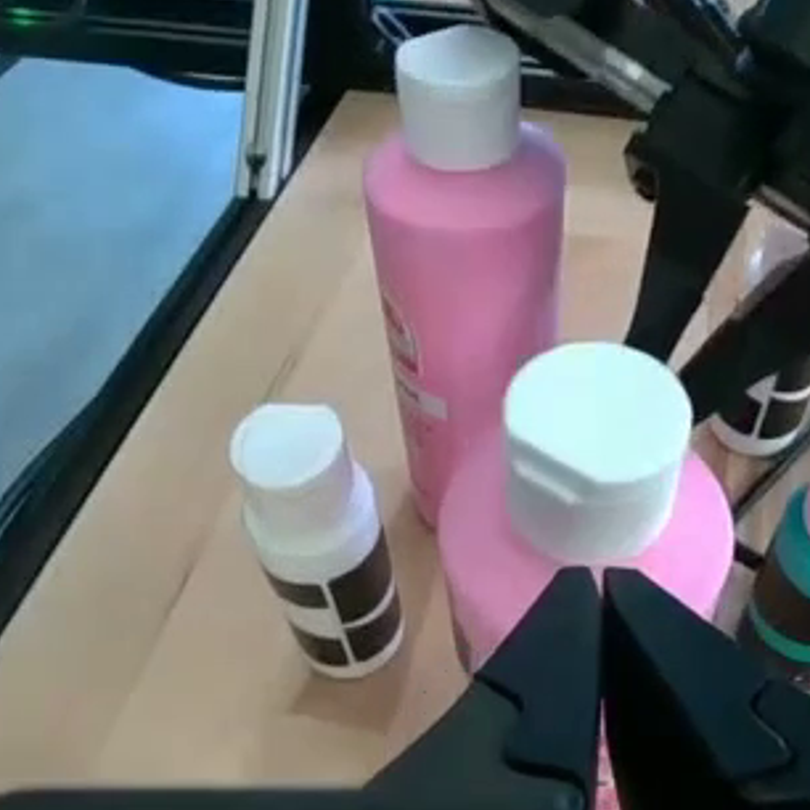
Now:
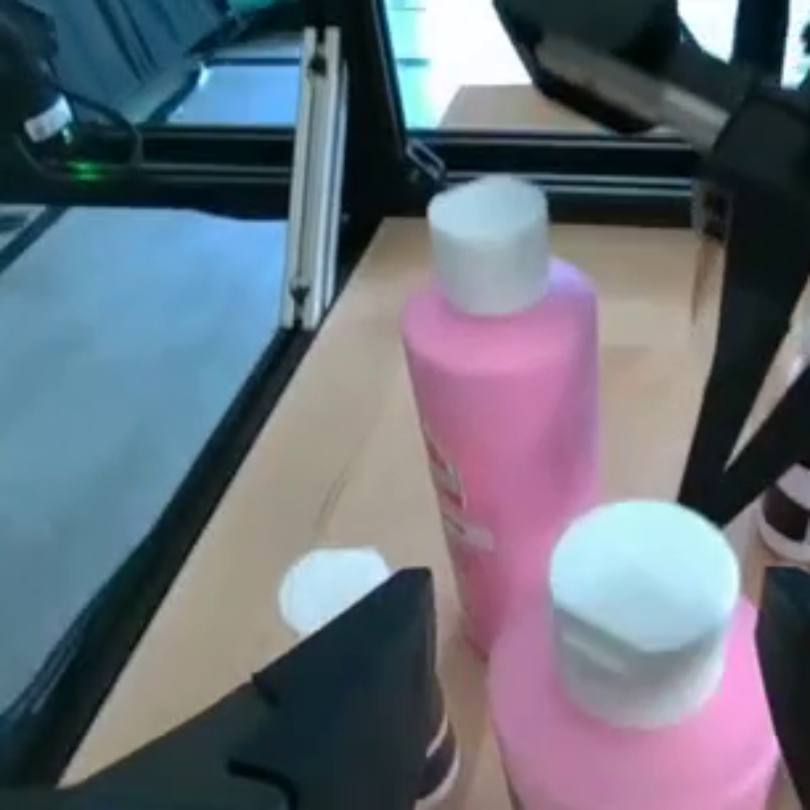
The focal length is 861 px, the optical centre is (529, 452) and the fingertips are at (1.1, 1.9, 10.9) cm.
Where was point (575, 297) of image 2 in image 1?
[544, 160]
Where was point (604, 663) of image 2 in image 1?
[558, 493]
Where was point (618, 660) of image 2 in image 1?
[571, 492]
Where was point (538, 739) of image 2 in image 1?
[487, 573]
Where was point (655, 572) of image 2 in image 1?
[611, 408]
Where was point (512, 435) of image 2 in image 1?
[471, 295]
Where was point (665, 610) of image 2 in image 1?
[621, 445]
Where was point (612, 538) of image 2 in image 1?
[570, 373]
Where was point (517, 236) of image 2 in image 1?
[487, 89]
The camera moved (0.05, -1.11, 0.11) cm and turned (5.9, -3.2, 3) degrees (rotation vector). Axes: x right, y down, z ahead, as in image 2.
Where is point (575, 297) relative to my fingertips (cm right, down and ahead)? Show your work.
Same point in image 1: (544, 160)
Lens distortion: small
Corrected for the turn = (544, 160) rotated by (-5.9, 3.2, -3) degrees = (578, 254)
Parallax in y = 254 - 297 = -43 px
Pixels from centre = 254 - 452 = -198 px
Depth = (focal length × move down - pixels from centre × move ahead) / parallax = (861 × (-1.11) - (-198) × 0.11) / (-43) = (-955.71 - (-21.78)) / (-43) = -933.93 / (-43) = 21.7 cm
Right of the camera = (x - centre x) × depth / focal length = (575 - 529) × 21.7 / 861 = 1.2 cm
Down from the camera = (y - centre y) × depth / focal length = (297 - 452) × 21.7 / 861 = -3.9 cm
Offset = (right, down, depth) - fingertips = (1.2, -3.9, 21.7) - (1.1, 1.9, 10.9) = (0.1, -5.8, 10.8) cm
Between the fingers? no
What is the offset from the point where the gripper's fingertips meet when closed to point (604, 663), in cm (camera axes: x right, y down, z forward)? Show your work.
Same point in image 1: (558, 493)
Lens distortion: small
Corrected for the turn = (558, 493) rotated by (-5.9, 3.2, -3) degrees = (611, 580)
Parallax in y = 580 - 663 = -83 px
Pixels from centre = 580 - 452 = 128 px
Depth = (focal length × move down - pixels from centre × move ahead) / parallax = (861 × (-1.11) - 128 × 0.11) / (-83) = (-955.71 - 14.08) / (-83) = -969.79 / (-83) = 11.7 cm
Right of the camera = (x - centre x) × depth / focal length = (604 - 529) × 11.7 / 861 = 1.0 cm
Down from the camera = (y - centre y) × depth / focal length = (663 - 452) × 11.7 / 861 = 2.9 cm
Offset = (right, down, depth) - fingertips = (1.0, 2.9, 11.7) - (1.1, 1.9, 10.9) = (-0.1, 1.0, 0.8) cm
Between the fingers? maybe
